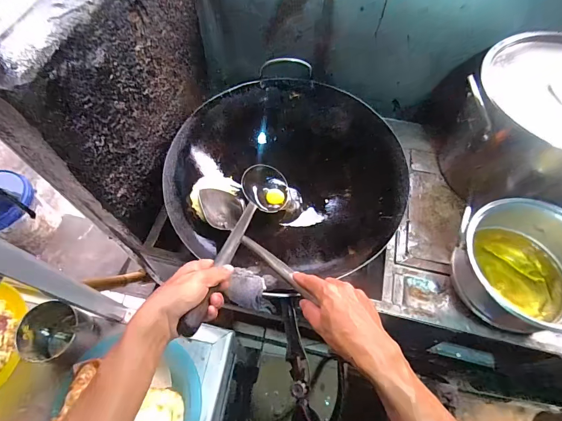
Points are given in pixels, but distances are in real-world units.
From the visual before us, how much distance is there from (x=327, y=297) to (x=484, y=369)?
555 millimetres

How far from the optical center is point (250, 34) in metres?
0.800

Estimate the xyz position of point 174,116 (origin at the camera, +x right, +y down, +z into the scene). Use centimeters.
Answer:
(-25.0, -22.1, 77.4)

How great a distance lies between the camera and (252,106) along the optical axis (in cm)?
76.5

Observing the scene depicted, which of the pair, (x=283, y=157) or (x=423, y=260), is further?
(x=283, y=157)

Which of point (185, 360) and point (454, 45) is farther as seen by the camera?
point (454, 45)

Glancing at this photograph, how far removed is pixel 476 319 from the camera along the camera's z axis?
0.613 metres

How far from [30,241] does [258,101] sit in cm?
134.3

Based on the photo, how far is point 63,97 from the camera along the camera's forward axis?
441 mm

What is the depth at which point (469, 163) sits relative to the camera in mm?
710

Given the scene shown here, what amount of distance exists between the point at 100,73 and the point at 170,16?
0.242m

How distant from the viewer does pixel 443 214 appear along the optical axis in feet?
2.402

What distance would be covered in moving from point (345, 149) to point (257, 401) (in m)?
0.941

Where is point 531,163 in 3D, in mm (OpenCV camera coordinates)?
(453, -86, 624)

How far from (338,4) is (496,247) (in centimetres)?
59.9

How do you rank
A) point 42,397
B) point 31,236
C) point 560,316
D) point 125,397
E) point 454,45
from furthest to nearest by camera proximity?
point 31,236, point 454,45, point 560,316, point 42,397, point 125,397

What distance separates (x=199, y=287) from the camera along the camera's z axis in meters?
0.394

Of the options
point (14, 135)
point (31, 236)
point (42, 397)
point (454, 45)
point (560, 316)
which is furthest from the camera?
point (31, 236)

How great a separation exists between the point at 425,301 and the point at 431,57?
0.539m

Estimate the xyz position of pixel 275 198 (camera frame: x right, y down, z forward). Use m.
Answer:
(-0.012, -0.027, 0.739)

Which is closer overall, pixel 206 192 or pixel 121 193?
pixel 121 193

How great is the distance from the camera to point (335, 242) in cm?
66.8

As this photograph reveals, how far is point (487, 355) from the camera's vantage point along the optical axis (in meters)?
0.748
